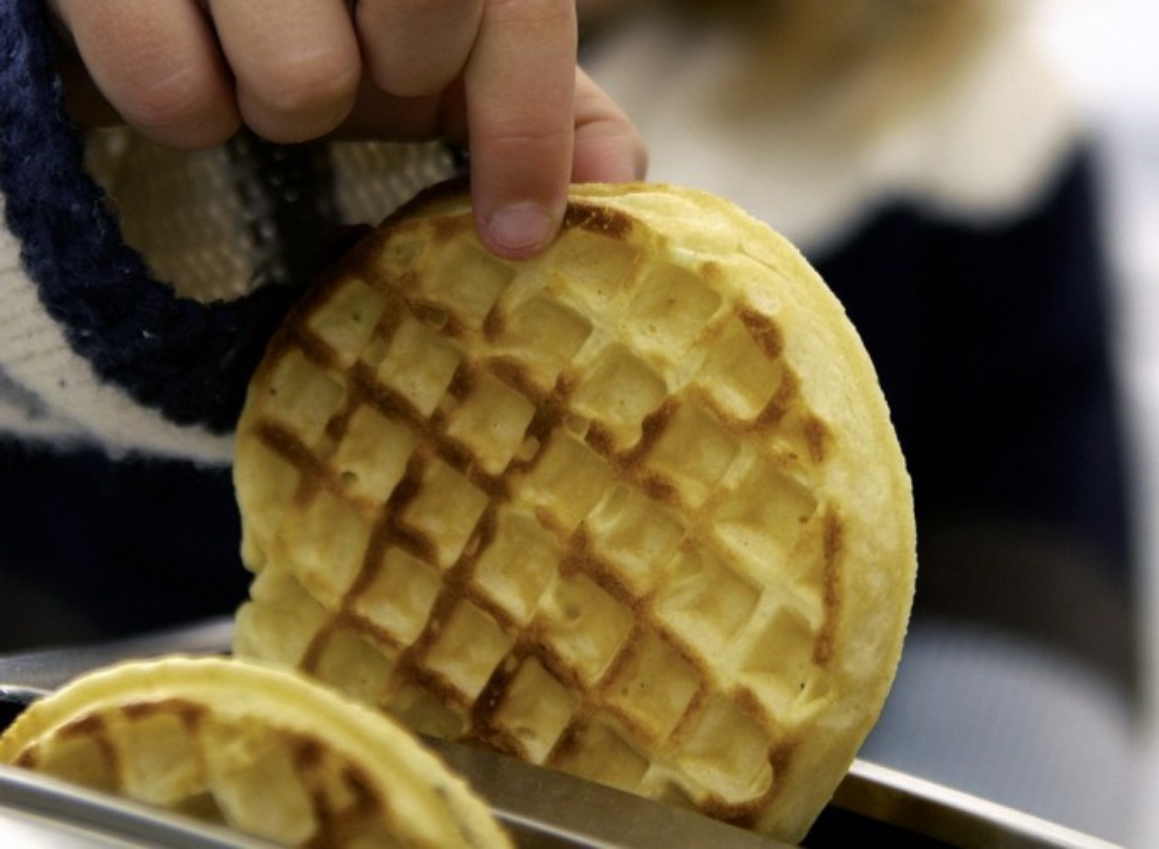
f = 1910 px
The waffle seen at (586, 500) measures 98 mm across.
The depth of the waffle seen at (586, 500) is 273 mm.
